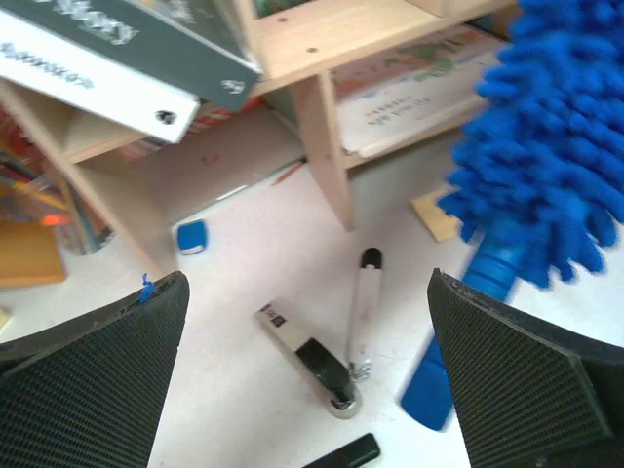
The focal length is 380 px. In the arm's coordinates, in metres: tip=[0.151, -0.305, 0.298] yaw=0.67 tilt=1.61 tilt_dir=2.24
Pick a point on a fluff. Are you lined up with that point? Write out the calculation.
Fluff: at (540, 158)
Going straight down, the gripper lands at: (360, 452)
Error right in the image ≈ 0.100 m
Error up in the image ≈ 0.043 m
Image right, in the arm's axes = (cos(yaw), sin(yaw)) = (cos(0.67), sin(0.67)) = (0.784, 0.621)
Image up, in the arm's axes = (-sin(yaw), cos(yaw)) = (-0.621, 0.784)
Move = error right × image right + error up × image up = 0.100 × (0.784, 0.621) + 0.043 × (-0.621, 0.784) = (0.052, 0.096) m
Goal = tip + move = (0.151, -0.305) + (0.052, 0.096) = (0.203, -0.209) m
Distance to move = √(0.052² + 0.096²) = 0.109 m
Lined up (within 0.02 m)? 0.109 ≥ 0.02, so no
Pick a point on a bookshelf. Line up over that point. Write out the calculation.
Bookshelf: at (299, 43)
Going straight down, the gripper lands at: (360, 452)
Error right in the image ≈ -0.016 m
Error up in the image ≈ 0.314 m
Image right, in the arm's axes = (cos(yaw), sin(yaw)) = (cos(0.67), sin(0.67)) = (0.784, 0.621)
Image up, in the arm's axes = (-sin(yaw), cos(yaw)) = (-0.621, 0.784)
Move = error right × image right + error up × image up = -0.016 × (0.784, 0.621) + 0.314 × (-0.621, 0.784) = (-0.208, 0.236) m
Goal = tip + move = (0.151, -0.305) + (-0.208, 0.236) = (-0.057, -0.069) m
Distance to move = √((-0.208)² + 0.236²) = 0.315 m
Already lined up (within 0.02 m)? 0.315 ≥ 0.02, so no
